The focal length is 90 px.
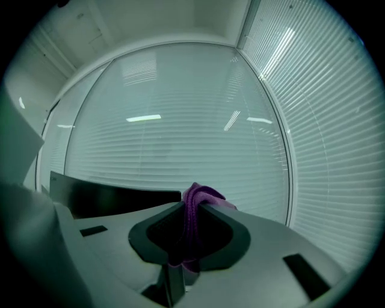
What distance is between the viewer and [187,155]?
1.017 feet

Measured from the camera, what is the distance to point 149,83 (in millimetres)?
390

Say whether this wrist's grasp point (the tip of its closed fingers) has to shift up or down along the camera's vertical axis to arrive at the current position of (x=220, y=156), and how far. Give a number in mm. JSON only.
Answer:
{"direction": "up", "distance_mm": 44}

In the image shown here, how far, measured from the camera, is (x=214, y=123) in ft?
1.10

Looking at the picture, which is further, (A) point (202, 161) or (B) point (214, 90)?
(B) point (214, 90)

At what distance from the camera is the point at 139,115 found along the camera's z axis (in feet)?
1.13

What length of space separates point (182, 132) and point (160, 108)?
15.4 centimetres

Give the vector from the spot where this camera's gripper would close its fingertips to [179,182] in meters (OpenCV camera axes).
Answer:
(-0.035, 0.041, 0.186)

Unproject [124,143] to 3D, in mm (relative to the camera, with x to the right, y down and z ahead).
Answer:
(-277, -44, 317)

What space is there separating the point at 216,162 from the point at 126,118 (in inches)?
16.51

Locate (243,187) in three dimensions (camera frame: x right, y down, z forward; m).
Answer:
(0.181, 0.121, 0.289)

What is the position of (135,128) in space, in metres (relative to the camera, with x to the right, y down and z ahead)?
(-0.238, -0.109, 0.331)

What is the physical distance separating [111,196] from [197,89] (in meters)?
0.49

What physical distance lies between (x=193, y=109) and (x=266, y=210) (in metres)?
0.50

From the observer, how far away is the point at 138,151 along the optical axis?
31.1 cm

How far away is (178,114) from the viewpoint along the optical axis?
34.5 cm

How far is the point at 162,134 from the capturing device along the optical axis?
326mm

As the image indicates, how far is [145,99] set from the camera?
0.36 meters

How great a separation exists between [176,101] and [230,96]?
10.02 inches

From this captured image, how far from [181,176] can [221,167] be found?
0.461 feet

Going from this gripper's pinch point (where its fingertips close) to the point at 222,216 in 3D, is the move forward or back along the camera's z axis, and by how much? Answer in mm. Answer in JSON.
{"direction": "back", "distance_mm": 41}

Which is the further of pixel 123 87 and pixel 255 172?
pixel 123 87

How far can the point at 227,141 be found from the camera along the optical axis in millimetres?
319

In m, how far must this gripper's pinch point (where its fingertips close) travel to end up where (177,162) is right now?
0.20

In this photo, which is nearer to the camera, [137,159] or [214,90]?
[137,159]
